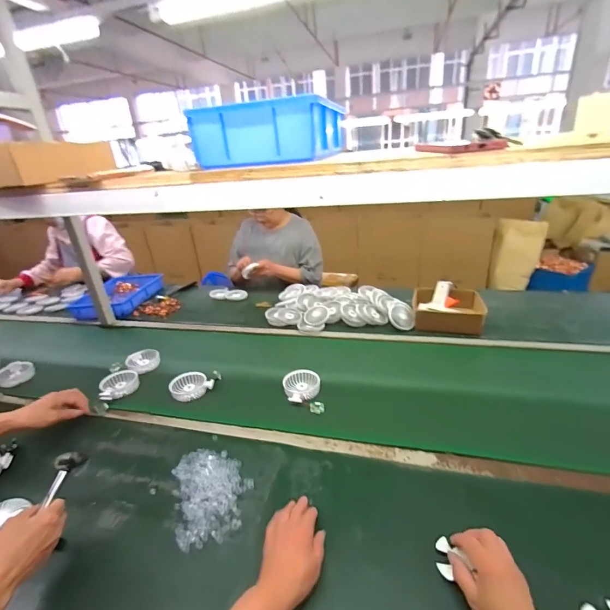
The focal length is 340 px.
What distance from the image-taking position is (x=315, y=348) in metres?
1.014

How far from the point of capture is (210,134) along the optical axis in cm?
59.0

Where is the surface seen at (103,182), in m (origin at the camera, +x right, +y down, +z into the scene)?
(-0.353, -0.215, 0.596)

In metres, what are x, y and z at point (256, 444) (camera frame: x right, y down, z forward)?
(-0.101, 0.287, 0.699)

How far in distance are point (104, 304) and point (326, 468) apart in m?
1.074

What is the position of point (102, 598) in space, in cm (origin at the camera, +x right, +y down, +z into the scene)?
(-29.1, 42.2, 48.7)

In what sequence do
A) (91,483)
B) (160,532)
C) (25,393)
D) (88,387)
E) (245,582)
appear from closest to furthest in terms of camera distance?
(245,582) < (160,532) < (91,483) < (25,393) < (88,387)

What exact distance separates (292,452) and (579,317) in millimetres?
921

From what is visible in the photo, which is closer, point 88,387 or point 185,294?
point 88,387

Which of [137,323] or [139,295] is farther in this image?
[139,295]

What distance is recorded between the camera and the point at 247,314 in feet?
4.332

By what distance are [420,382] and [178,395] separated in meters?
0.655

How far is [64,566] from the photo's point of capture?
1.741 ft

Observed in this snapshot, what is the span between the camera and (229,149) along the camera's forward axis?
1.960 ft

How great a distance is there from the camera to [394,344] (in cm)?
98.7

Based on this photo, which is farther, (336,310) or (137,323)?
(137,323)

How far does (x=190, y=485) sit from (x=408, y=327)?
73.9 centimetres

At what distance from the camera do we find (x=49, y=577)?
1.700ft

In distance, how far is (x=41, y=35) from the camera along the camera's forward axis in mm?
1001

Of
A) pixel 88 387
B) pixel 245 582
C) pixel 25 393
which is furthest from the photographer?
pixel 88 387

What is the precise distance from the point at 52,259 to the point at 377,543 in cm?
202.6

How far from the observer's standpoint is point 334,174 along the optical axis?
1.631ft

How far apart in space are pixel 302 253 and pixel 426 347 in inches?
30.00
